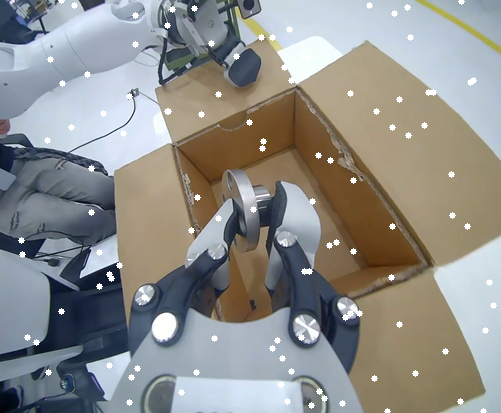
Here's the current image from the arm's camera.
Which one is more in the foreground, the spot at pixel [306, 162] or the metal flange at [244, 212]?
the metal flange at [244, 212]
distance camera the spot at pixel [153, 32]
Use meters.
0.286 metres.
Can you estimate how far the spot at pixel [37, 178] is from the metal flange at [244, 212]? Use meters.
I get 0.942 metres.
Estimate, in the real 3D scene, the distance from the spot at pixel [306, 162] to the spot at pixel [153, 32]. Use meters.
Around 0.362 metres, point to point.
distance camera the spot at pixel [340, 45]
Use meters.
Approximately 1.416 metres.
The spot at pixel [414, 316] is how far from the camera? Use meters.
The camera is 0.165 metres from the spot at pixel [414, 316].
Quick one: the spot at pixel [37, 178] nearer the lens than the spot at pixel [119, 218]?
no
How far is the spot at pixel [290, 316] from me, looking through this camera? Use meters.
Its depth is about 0.060 metres.
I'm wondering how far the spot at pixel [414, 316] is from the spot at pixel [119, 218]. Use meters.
Estimated: 0.388 metres.
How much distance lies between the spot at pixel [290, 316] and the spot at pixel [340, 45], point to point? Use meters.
Looks like 2.027 metres.
